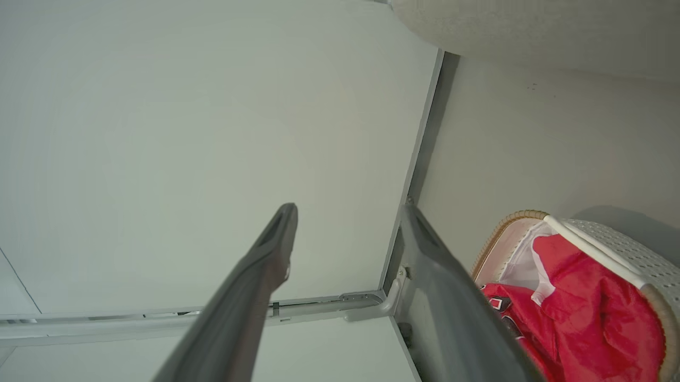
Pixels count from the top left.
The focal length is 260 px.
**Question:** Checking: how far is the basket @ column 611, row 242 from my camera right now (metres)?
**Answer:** 0.28 m

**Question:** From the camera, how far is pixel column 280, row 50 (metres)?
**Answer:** 0.62 m

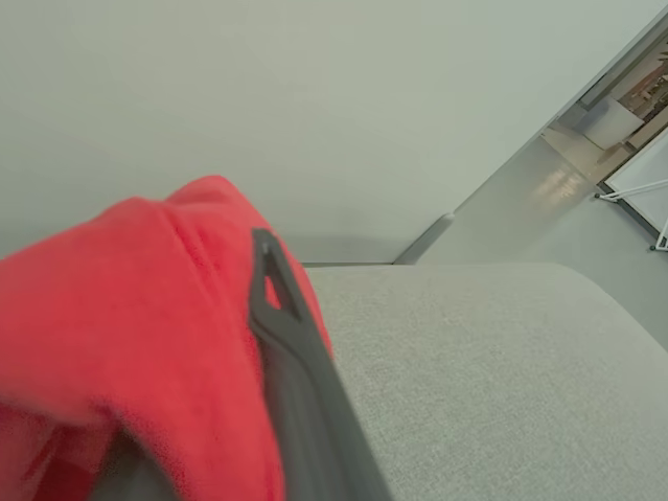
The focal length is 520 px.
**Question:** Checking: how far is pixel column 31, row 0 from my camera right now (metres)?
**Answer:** 0.39 m

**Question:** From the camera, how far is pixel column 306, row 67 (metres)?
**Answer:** 0.61 m

